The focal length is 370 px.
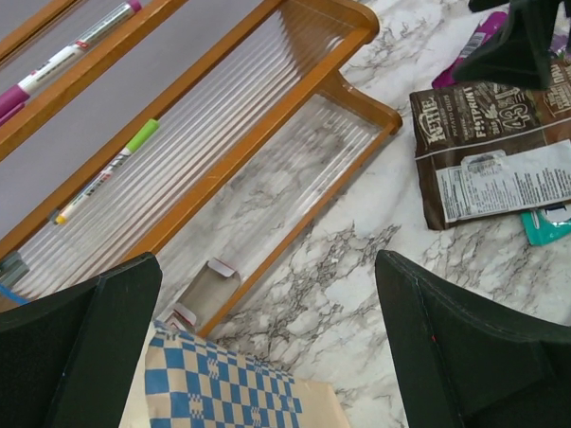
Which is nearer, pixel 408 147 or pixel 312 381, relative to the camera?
pixel 312 381

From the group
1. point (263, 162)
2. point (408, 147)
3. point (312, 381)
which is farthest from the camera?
point (263, 162)

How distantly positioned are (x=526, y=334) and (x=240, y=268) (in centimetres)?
42.8

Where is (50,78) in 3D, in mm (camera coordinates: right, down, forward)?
(-158, -91, 246)

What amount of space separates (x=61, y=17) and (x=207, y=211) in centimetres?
29.0

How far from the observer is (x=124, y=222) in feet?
1.19

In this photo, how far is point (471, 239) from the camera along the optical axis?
0.44 metres

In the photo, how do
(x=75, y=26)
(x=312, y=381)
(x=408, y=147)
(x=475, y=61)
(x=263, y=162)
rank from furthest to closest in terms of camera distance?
1. (x=263, y=162)
2. (x=408, y=147)
3. (x=312, y=381)
4. (x=475, y=61)
5. (x=75, y=26)

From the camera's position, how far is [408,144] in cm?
50.4

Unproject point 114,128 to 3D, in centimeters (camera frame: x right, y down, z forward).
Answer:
(-19.3, -9.6, 41.5)

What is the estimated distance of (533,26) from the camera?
243mm

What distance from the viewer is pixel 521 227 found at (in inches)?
16.87

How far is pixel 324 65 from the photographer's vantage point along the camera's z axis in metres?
0.38

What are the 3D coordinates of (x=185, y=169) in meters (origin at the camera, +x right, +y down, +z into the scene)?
(-0.101, -0.045, 0.374)

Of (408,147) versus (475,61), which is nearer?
(475,61)

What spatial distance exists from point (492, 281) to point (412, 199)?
132 millimetres

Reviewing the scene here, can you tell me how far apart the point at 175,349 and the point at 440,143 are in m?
0.38

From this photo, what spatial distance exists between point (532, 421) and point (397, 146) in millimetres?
476

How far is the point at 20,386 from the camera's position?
0.229 ft

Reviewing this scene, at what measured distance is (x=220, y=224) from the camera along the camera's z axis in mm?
512

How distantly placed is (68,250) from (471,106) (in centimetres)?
46.9

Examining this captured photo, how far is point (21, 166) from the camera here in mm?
380

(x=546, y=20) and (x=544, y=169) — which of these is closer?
(x=546, y=20)
